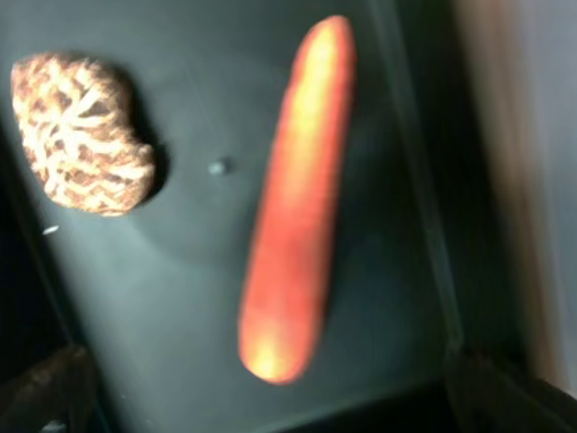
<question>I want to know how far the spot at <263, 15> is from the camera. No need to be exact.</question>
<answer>0.17 m</answer>
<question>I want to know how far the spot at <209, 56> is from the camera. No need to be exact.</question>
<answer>0.17 m</answer>
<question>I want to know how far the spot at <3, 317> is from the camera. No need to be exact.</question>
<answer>0.15 m</answer>
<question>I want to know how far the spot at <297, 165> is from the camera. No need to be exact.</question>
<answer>0.17 m</answer>
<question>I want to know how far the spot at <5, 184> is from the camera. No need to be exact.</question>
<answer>0.16 m</answer>
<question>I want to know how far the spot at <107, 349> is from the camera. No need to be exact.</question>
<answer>0.18 m</answer>
